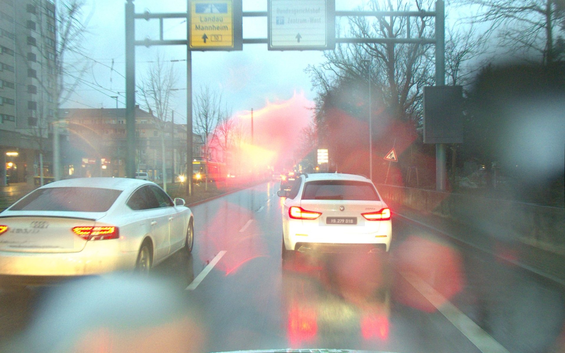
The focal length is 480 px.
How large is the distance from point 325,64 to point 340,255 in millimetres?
10735

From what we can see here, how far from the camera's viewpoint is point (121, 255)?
5.13 metres

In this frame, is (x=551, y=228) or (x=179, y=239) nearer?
(x=179, y=239)

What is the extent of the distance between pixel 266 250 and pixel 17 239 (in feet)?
11.2

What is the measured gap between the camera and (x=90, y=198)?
4.90 metres

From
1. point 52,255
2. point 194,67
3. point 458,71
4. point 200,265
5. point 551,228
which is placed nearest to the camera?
point 52,255

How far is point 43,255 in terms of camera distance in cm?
462

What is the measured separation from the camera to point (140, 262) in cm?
566

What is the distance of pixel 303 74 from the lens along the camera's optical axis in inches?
657

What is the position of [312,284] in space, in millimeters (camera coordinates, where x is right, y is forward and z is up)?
(366, 6933, -1542)

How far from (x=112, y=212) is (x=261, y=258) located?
2503 mm

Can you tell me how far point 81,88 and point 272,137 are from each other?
6.75 meters

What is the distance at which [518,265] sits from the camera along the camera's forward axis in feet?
25.9

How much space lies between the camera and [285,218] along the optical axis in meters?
7.30

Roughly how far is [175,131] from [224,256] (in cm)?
892

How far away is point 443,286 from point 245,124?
1141 centimetres

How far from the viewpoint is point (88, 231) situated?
4.76 metres

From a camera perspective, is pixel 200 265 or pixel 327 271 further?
pixel 200 265

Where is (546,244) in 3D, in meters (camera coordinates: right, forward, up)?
(4.82, 8.86, -1.27)

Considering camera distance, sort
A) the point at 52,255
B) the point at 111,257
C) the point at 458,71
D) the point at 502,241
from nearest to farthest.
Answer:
the point at 52,255, the point at 111,257, the point at 502,241, the point at 458,71

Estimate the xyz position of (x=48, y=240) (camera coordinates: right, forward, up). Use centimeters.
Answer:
(-234, 466, -63)

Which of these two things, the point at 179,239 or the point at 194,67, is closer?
the point at 179,239

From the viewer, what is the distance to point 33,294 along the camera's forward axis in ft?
14.9
